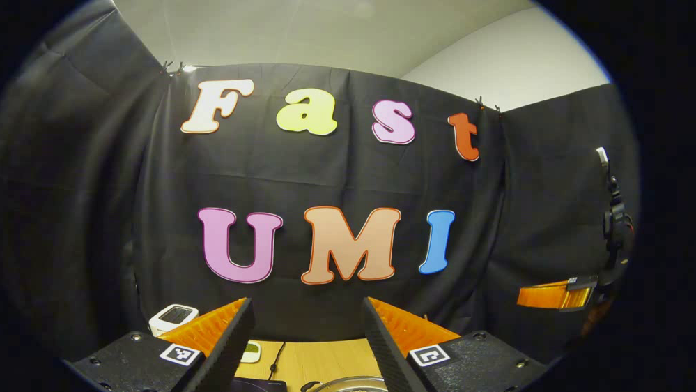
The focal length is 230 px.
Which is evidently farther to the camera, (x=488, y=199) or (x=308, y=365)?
(x=488, y=199)

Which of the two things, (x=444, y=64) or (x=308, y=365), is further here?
(x=444, y=64)

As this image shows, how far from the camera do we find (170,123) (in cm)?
61.5

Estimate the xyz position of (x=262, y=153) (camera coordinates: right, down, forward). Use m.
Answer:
(-0.282, -0.163, 0.691)

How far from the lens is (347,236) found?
711 mm

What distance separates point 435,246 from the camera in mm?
777

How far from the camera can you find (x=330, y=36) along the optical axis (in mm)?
1576

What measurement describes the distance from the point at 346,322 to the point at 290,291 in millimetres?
257

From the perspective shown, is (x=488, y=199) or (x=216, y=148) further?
(x=488, y=199)

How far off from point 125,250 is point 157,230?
188 millimetres

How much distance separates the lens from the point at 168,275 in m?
0.556

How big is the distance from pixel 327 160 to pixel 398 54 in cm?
198.8

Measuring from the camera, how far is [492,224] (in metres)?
0.818

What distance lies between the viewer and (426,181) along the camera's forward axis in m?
0.808

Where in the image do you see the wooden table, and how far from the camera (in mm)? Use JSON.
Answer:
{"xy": [316, 363], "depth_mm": 544}

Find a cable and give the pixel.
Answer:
(274,365)

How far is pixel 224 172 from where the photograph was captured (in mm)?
654

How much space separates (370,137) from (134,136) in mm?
916

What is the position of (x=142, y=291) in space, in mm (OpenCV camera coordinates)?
(-774, 428, 503)
